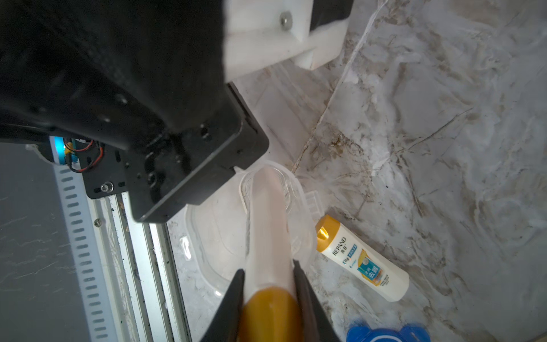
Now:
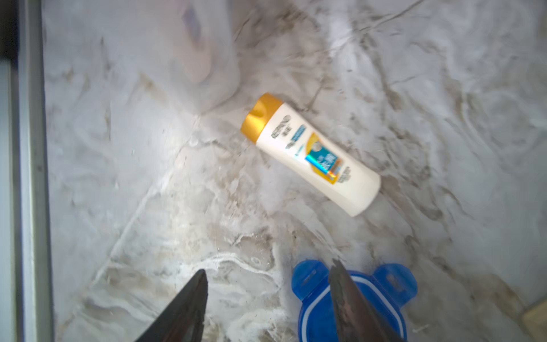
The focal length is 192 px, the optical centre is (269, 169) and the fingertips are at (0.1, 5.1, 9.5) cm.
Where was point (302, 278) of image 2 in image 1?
[353, 337]
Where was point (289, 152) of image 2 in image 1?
[346, 264]
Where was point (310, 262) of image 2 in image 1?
[359, 327]
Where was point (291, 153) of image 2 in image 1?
[347, 265]
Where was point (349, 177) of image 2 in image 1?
[388, 282]
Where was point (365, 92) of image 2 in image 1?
[398, 203]
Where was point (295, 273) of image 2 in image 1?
[349, 333]
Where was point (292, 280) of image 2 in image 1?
[347, 337]
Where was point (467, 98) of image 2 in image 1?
[479, 205]
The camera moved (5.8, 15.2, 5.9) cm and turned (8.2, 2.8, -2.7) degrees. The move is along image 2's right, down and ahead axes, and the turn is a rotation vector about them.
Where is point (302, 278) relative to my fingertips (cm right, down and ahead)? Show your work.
Same point in image 1: (353, 337)
Lens distortion: small, but non-square pixels can throw off triangulation
Depth by eye ≈ 15.8 cm
Right of the camera ≈ 2.7 cm
Down from the camera ≈ 8.4 cm
From the fingertips = (right, down, depth) − fingertips = (2.7, 8.4, 15.8) − (0.1, 5.1, 9.5) = (2.6, 3.3, 6.3) cm
If I closed now, would that point be between the fingertips? no
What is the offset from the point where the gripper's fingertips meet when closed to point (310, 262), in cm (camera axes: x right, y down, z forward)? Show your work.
Same point in image 1: (359, 327)
Lens distortion: small, but non-square pixels can throw off triangulation
Depth by eye ≈ 16.0 cm
Right of the camera ≈ 3.4 cm
Down from the camera ≈ 7.2 cm
From the fingertips = (right, down, depth) − fingertips = (3.4, 7.2, 16.0) − (0.1, 5.1, 9.5) = (3.3, 2.1, 6.5) cm
If I closed now, would that point be between the fingertips? no
